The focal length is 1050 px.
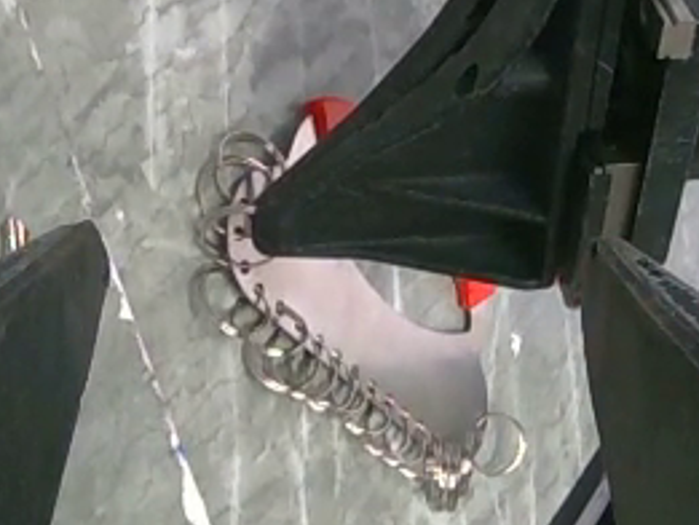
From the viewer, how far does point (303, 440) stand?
32.2cm

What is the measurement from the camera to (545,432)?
44.0 centimetres

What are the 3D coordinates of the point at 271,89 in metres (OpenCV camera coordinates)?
(-0.024, -0.053, 0.321)

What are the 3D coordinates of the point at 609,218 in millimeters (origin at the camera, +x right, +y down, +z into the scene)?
(61, -11, 247)

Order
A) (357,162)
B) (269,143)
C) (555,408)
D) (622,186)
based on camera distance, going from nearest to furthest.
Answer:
1. (622,186)
2. (357,162)
3. (269,143)
4. (555,408)

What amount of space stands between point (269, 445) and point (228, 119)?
9.5 cm

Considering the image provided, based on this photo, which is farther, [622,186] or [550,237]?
[550,237]

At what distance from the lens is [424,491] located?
36.8 cm

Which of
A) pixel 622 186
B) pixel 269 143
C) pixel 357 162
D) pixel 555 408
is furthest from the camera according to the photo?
pixel 555 408

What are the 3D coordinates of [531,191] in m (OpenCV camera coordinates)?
(0.046, -0.018, 0.263)

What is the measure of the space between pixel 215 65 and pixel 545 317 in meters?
0.207

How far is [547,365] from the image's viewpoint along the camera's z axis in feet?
1.460

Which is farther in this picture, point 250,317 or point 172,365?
point 250,317

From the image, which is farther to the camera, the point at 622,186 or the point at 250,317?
the point at 250,317

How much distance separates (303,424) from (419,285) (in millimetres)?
77

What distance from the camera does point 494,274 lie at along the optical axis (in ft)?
0.919

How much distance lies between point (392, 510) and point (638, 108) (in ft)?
0.568

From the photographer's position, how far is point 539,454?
1.425 feet

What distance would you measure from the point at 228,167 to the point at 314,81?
0.052m

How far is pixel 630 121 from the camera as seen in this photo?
239 mm

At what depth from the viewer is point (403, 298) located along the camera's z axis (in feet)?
1.204

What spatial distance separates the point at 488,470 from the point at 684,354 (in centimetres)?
31.1

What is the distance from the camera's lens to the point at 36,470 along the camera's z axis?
129mm
